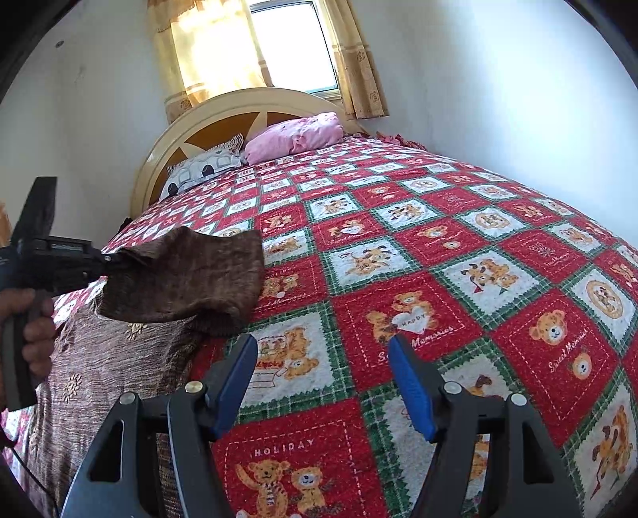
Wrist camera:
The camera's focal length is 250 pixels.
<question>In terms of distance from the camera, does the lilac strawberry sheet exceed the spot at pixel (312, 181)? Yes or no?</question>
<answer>This image doesn't seem to have a lilac strawberry sheet in it.</answer>
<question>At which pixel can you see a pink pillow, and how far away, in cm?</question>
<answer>(295, 136), 113 cm</answer>
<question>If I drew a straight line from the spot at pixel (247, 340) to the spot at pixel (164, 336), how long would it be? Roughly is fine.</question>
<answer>roughly 16 cm</answer>
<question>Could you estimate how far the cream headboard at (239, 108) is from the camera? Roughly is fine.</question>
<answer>roughly 129 cm</answer>
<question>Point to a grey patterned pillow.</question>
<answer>(203, 171)</answer>
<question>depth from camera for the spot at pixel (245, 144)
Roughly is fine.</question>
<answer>roughly 141 cm</answer>
